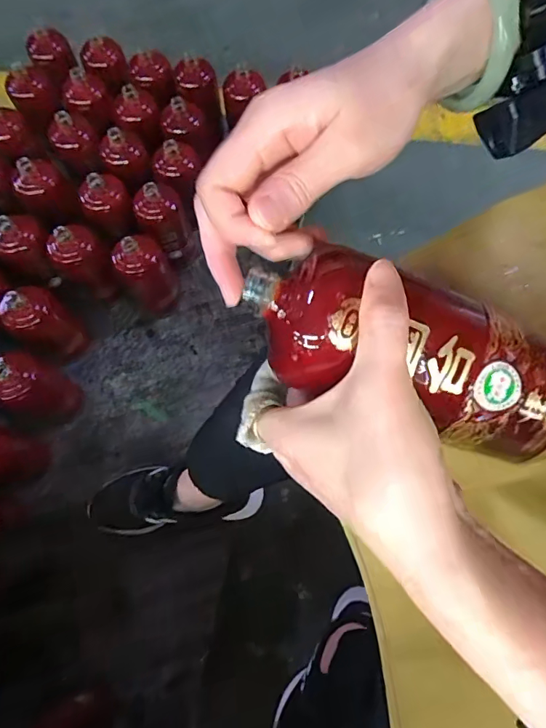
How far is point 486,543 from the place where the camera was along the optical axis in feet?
0.59

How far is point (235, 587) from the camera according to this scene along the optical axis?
0.78 m

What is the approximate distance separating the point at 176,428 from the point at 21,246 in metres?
0.40

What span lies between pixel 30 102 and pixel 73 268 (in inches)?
13.64

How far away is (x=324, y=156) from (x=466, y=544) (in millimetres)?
173

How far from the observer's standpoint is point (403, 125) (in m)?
0.21

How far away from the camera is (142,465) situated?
2.541 ft

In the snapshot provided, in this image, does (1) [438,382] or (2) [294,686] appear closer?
(1) [438,382]

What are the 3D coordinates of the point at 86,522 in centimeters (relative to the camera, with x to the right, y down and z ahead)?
(-29.1, 24.7, 72.6)

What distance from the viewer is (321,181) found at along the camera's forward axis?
0.21 m

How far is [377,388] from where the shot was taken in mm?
189

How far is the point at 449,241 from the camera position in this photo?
0.32 meters

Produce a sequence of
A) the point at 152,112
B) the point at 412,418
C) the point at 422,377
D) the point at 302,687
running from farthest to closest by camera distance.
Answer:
the point at 152,112 > the point at 302,687 > the point at 422,377 > the point at 412,418

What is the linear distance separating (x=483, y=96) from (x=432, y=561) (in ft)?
0.82

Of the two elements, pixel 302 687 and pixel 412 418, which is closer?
pixel 412 418

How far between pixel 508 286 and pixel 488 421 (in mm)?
134

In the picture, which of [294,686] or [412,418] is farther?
[294,686]

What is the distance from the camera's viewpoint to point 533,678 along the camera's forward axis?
0.15m

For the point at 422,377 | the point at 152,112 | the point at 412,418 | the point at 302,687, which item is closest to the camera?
the point at 412,418

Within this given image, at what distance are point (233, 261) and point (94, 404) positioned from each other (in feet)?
2.19

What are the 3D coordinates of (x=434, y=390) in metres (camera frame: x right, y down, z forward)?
(0.079, 0.013, 0.219)

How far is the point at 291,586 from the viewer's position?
2.628 ft

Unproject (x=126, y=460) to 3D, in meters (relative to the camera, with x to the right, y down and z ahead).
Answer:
(-0.246, 0.161, 0.777)
